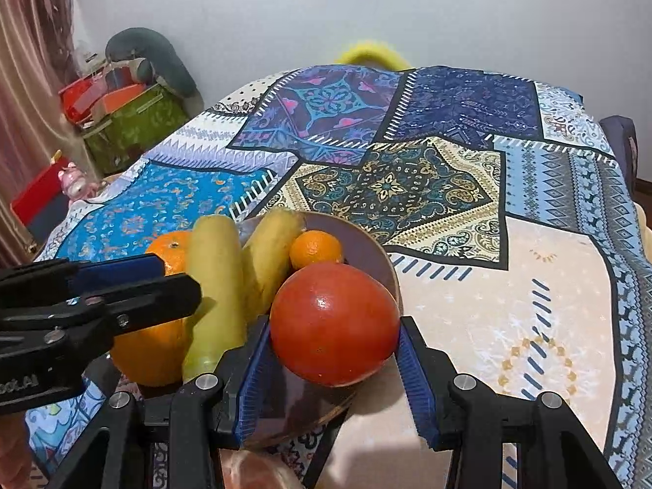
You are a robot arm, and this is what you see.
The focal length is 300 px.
If I push the patchwork cloth seen at [487, 183] from its right side, will it move toward the centre or away from the centre of the photo?
Answer:
toward the centre
Starting from the middle of the photo, should the arm slide left or right to touch the green box seen at [127, 133]?
Answer:
left
